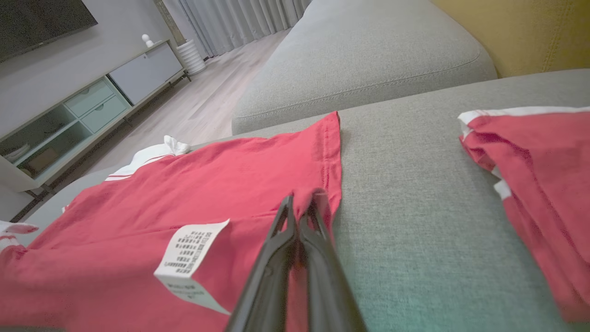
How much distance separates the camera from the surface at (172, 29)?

The surface at (172, 29) sits 108.3 inches from the camera.

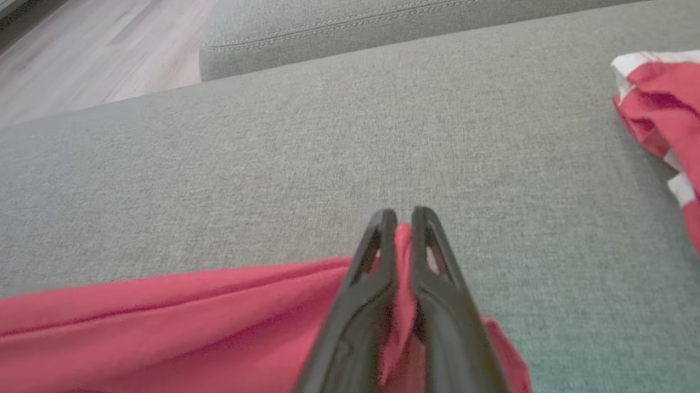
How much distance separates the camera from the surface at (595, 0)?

The surface at (595, 0) sits 14.7 inches from the camera.

